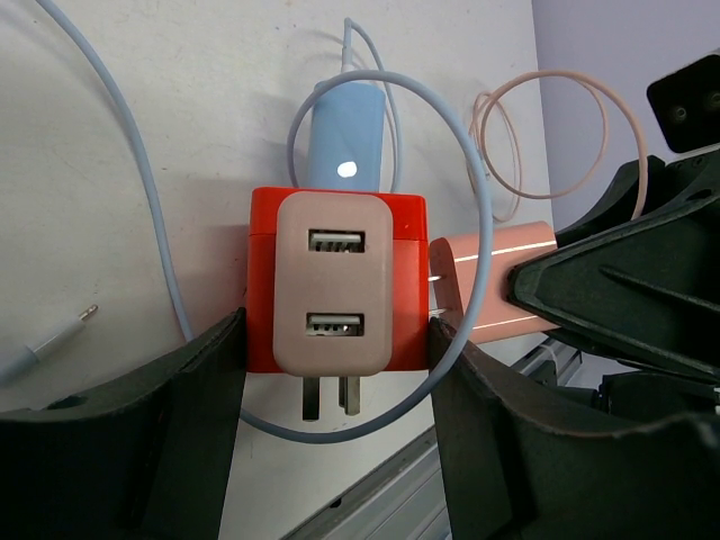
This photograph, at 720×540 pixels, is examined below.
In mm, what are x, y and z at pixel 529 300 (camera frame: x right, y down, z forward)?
(59, 10, 152)

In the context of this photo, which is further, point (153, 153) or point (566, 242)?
point (566, 242)

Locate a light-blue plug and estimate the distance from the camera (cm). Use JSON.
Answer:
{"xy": [347, 140], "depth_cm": 15.5}

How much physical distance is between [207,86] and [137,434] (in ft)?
0.486

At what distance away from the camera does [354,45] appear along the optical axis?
264 millimetres

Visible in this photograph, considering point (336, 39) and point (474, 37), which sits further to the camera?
point (474, 37)

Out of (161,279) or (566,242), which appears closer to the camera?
(161,279)

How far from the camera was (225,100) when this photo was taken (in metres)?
0.183

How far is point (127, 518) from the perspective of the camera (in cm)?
7.3

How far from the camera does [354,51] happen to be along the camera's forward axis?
10.36 inches

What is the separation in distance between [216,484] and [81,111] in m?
0.120

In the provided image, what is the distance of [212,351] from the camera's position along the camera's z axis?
4.27 inches

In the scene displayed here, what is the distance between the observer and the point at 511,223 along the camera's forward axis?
0.480 m

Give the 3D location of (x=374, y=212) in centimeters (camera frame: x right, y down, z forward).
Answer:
(0.4, -1.7, 12.2)

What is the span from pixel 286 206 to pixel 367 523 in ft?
0.649

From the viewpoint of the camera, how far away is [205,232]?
171 millimetres

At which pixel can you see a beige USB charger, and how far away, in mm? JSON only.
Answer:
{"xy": [335, 282], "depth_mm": 119}

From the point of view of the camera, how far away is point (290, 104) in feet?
0.707

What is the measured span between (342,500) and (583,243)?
6.71 inches
